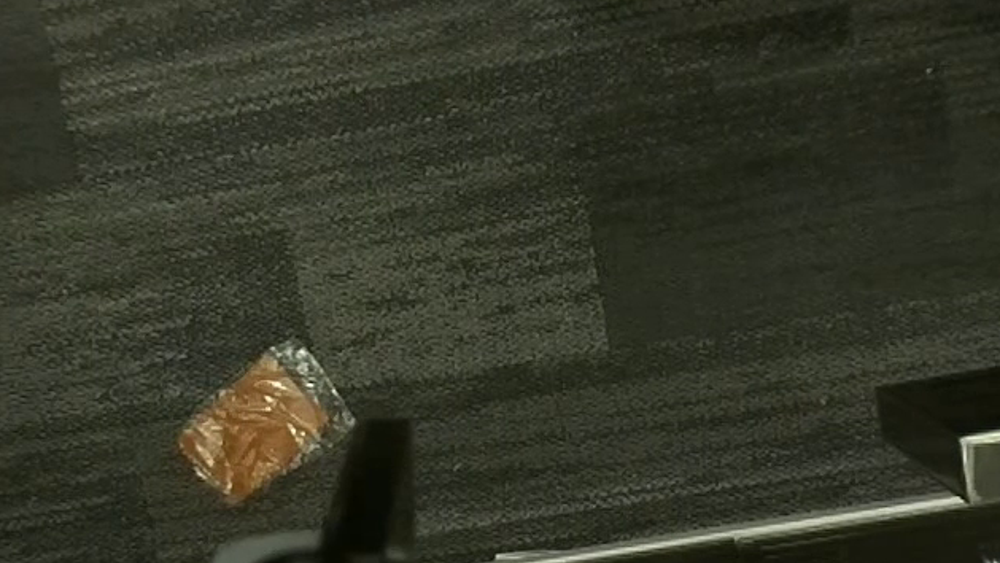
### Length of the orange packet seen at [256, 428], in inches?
7.2 in

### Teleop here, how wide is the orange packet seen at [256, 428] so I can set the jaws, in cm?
11.4 cm

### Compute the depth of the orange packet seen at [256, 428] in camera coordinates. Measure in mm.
1246 mm

